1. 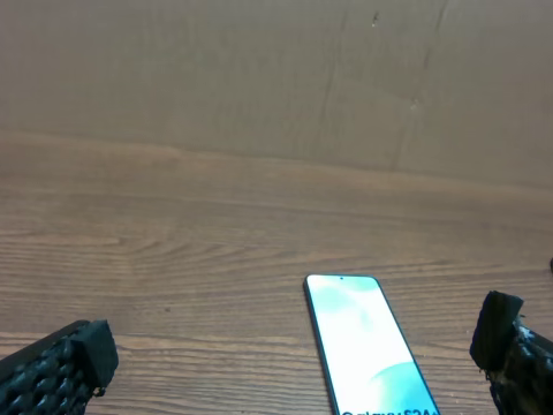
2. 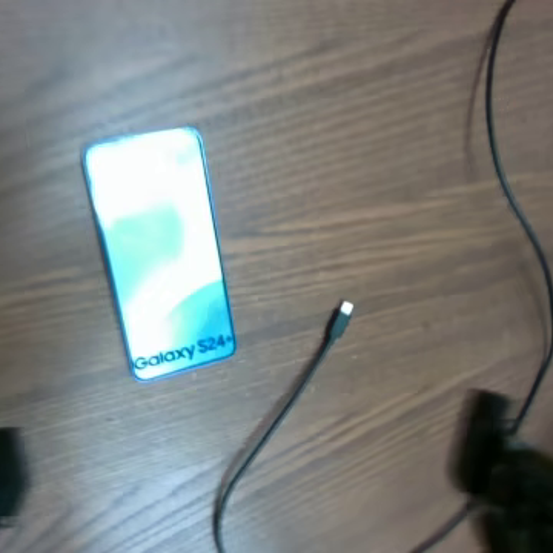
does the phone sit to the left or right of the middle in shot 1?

right

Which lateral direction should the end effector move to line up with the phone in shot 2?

left

